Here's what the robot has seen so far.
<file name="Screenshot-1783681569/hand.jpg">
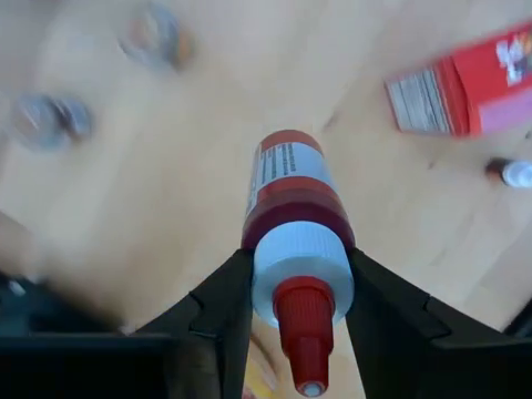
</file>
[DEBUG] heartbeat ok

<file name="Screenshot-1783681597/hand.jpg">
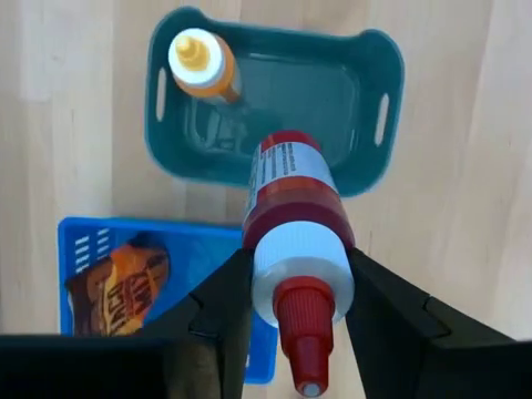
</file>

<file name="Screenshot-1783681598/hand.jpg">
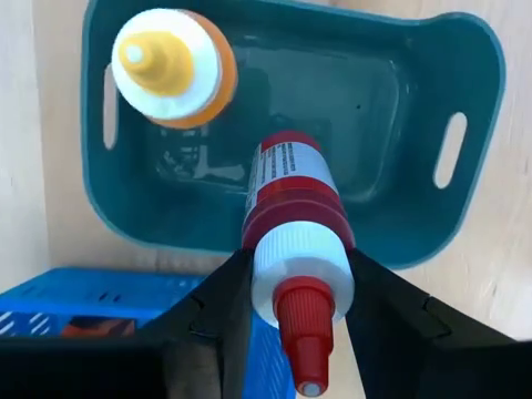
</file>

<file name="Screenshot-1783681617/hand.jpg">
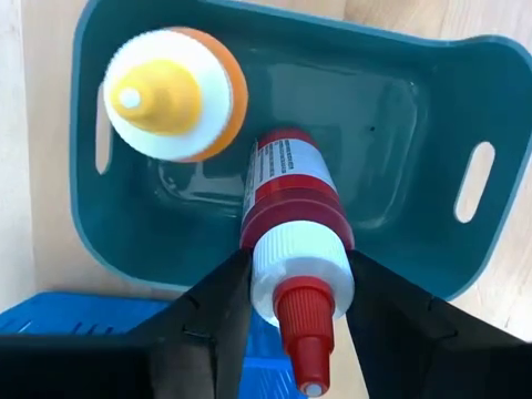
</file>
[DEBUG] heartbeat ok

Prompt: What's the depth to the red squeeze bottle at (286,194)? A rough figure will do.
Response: 11 cm

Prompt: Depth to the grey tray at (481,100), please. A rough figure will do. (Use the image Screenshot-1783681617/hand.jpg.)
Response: 14 cm

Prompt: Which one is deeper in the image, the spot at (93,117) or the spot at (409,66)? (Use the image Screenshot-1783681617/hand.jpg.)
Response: The spot at (409,66)

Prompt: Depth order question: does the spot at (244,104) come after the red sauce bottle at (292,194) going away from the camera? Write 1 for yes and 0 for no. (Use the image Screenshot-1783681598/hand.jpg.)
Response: 1

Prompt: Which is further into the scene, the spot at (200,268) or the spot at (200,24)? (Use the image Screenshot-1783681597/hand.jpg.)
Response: The spot at (200,268)

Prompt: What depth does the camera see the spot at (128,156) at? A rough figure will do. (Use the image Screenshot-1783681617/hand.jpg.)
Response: 16 cm

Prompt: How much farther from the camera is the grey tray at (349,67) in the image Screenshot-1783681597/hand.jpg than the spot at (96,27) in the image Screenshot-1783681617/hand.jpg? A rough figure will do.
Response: 16 cm

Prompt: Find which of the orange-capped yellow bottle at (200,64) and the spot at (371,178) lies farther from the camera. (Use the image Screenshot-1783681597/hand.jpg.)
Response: The spot at (371,178)

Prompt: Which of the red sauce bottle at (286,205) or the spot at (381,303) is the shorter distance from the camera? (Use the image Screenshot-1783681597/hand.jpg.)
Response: The spot at (381,303)

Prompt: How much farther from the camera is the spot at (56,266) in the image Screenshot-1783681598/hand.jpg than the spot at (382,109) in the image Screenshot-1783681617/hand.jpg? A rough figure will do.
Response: 3 cm

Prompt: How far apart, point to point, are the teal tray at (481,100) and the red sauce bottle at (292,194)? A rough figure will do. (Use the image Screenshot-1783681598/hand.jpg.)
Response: 10 cm

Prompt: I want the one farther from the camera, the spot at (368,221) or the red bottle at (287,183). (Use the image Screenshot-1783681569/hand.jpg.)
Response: The spot at (368,221)

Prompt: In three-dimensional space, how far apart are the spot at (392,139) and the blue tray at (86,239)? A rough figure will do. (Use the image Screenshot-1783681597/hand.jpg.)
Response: 22 cm

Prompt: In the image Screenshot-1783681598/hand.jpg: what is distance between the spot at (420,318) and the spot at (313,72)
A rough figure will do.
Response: 15 cm

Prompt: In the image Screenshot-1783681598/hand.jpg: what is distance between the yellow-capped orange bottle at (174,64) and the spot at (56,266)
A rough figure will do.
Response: 17 cm

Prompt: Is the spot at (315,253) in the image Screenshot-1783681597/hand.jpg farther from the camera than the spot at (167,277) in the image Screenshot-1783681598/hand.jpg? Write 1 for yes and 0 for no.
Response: 0

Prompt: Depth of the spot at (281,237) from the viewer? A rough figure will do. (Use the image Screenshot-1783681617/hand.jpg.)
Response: 9 cm

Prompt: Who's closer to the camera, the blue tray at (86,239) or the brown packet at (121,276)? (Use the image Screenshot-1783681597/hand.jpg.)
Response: The brown packet

